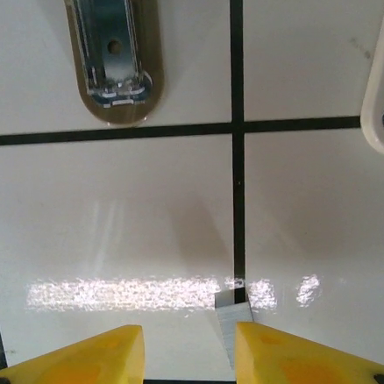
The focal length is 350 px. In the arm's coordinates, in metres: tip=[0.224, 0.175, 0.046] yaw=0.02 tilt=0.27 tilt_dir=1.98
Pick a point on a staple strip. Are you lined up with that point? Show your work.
Staple strip: at (234, 307)
Spot straight below the gripper: (197, 285)
Offset right in the picture ≈ 0.013 m
Offset up in the picture ≈ -0.009 m
Picture right, in the arm's axes = (cos(yaw), sin(yaw)) = (cos(0.02), sin(0.02)) = (1.000, 0.020)
Picture up, in the arm's axes = (-sin(yaw), cos(yaw)) = (-0.020, 1.000)
Move = offset right × picture right + offset up × picture up = 0.013 × (1.000, 0.020) + (-0.009) × (-0.020, 1.000) = (0.013, -0.009) m
Goal = tip + move = (0.224, 0.175) + (0.013, -0.009) = (0.237, 0.166) m
Distance to move = √(0.013² + (-0.009)²) = 0.016 m
Lined up (within 0.02 m)? 0.016 < 0.02, so yes
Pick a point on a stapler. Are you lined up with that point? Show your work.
Stapler: at (111, 61)
Spot straight below the gripper: (197, 285)
Offset right in the picture ≈ -0.023 m
Offset up in the picture ≈ 0.075 m
Picture right, in the arm's axes = (cos(yaw), sin(yaw)) = (cos(0.02), sin(0.02)) = (1.000, 0.020)
Picture up, in the arm's axes = (-sin(yaw), cos(yaw)) = (-0.020, 1.000)
Move = offset right × picture right + offset up × picture up = -0.023 × (1.000, 0.020) + 0.075 × (-0.020, 1.000) = (-0.025, 0.075) m
Goal = tip + move = (0.224, 0.175) + (-0.025, 0.075) = (0.199, 0.250) m
Distance to move = √((-0.025)² + 0.075²) = 0.079 m
Lined up (within 0.02 m)? 0.079 ≥ 0.02, so no
